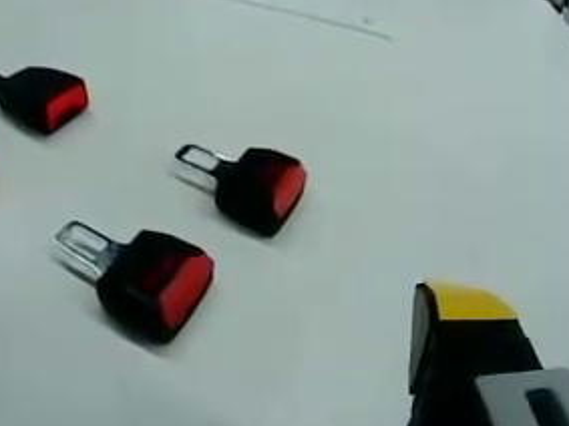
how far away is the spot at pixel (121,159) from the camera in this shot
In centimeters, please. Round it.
30cm

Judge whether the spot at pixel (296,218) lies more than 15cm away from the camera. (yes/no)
Yes

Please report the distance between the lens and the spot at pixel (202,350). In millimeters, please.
216mm

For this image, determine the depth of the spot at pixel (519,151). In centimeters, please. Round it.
40cm

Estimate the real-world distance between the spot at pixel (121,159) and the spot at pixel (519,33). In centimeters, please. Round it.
77cm

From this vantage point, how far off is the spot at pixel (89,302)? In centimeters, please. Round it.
22cm

